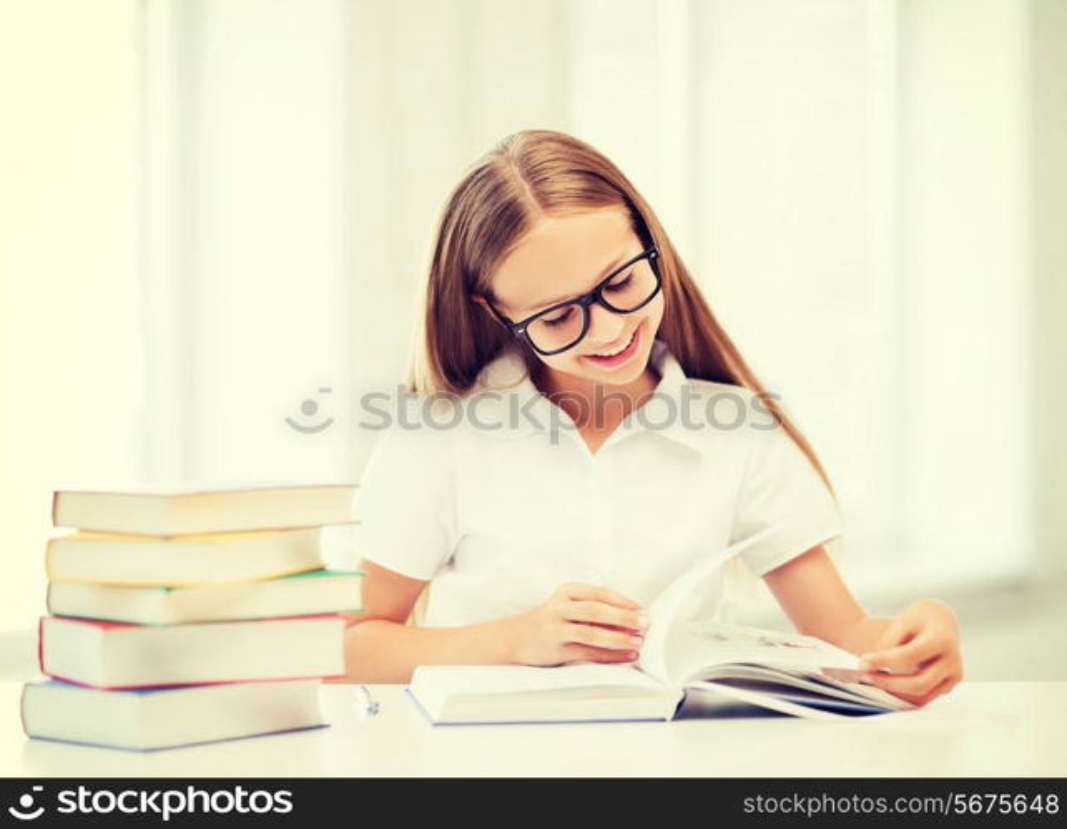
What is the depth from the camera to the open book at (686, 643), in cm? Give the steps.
Opposite edges: (428, 719), (913, 706)
True size across the line of sight ≈ 35.5 cm
Apparent size = √((913 − 428)² + (719 − 706)²) = 485 px
Focal length ≈ 2950 px
Distance = focal length × true size ÷ apparent size = 2950 × 35.5 ÷ 485 = 215.9 cm
